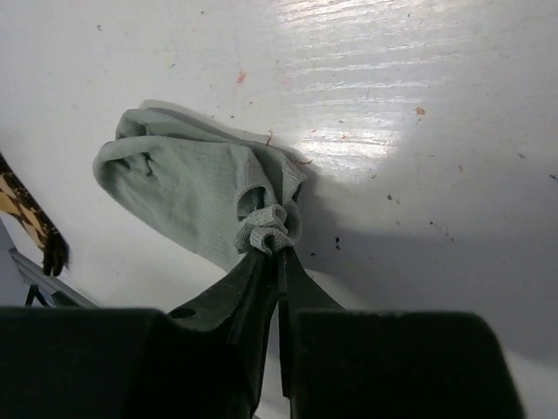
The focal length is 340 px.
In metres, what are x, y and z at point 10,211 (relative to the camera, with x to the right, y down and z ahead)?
(-0.354, 0.005, 0.436)

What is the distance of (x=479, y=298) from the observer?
11.6 cm

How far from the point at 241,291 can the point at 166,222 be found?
118 mm

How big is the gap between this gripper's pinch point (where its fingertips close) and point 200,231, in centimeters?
5.5

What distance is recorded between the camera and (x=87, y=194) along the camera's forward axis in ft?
0.95

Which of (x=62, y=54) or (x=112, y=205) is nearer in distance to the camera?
(x=62, y=54)

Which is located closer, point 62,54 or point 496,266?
point 496,266

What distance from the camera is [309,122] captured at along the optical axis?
12.8 centimetres

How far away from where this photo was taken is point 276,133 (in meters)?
0.14

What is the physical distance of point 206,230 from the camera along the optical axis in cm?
18.2

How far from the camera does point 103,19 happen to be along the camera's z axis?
0.584ft

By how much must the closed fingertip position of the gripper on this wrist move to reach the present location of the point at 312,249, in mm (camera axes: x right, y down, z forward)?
(17, 0, 6)

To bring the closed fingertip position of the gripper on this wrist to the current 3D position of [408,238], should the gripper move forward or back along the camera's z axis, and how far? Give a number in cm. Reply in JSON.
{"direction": "back", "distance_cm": 2.6}

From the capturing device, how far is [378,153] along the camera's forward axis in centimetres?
11.7

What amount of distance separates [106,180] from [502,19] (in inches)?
7.93

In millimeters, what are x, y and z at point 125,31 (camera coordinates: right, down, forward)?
(-81, -89, 171)

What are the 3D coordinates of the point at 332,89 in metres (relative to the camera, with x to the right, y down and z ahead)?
(0.016, -0.041, 0.117)

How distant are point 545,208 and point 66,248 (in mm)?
449

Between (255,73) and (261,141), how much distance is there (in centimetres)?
2.8

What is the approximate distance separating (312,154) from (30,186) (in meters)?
0.39

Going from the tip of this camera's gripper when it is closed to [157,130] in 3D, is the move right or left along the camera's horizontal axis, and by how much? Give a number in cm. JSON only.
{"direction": "left", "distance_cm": 6.0}

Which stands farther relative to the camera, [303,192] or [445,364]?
[303,192]

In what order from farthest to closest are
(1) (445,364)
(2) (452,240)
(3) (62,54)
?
(3) (62,54) → (2) (452,240) → (1) (445,364)

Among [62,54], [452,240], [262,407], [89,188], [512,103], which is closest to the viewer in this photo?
[512,103]

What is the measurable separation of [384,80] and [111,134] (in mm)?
187

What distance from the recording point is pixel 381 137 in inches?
4.49

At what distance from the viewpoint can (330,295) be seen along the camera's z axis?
87mm
